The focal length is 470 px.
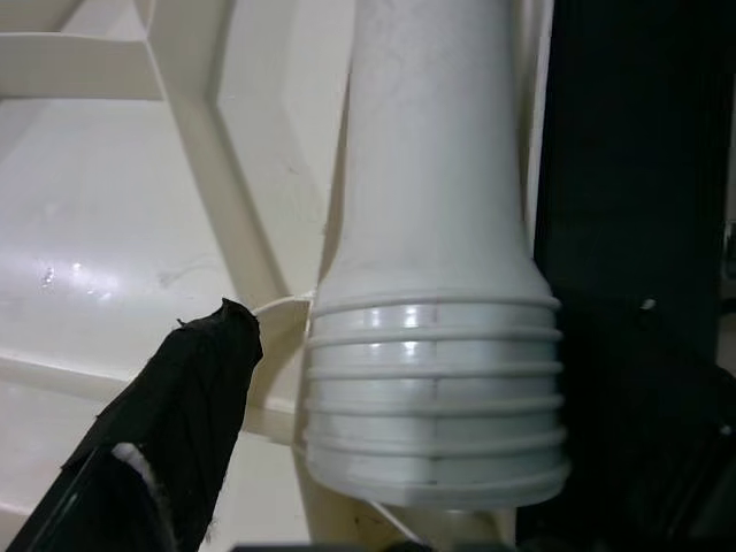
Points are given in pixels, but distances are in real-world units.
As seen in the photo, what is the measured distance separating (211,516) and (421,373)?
0.042 meters

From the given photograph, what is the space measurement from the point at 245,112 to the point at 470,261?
0.430 ft

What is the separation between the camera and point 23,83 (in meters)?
0.195

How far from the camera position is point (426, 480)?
71mm

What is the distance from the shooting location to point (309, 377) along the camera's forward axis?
91 millimetres

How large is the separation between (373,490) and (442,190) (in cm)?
5.2

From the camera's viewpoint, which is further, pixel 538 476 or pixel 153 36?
pixel 153 36

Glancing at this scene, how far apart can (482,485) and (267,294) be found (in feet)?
0.357

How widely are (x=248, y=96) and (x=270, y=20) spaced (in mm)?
33

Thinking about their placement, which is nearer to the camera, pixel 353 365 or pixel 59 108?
pixel 353 365

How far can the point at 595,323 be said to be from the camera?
7.4 cm

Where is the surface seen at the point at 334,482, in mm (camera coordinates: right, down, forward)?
(-6, 35, 79)

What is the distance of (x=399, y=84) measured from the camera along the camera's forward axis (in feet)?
0.317

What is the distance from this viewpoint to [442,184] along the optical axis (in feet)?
0.279

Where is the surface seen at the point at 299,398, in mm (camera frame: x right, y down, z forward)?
(-15, 26, 100)

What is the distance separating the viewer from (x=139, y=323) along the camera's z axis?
16.6 centimetres

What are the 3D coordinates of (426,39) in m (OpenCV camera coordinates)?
(0.011, -0.048, 0.094)

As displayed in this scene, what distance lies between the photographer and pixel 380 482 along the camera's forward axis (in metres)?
0.073

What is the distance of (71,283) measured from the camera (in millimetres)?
177

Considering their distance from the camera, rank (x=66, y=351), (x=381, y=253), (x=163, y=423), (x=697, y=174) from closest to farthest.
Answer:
1. (x=163, y=423)
2. (x=381, y=253)
3. (x=697, y=174)
4. (x=66, y=351)

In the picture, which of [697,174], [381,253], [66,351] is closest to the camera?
[381,253]

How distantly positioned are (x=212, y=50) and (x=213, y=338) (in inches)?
5.77

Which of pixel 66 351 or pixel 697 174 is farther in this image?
pixel 66 351
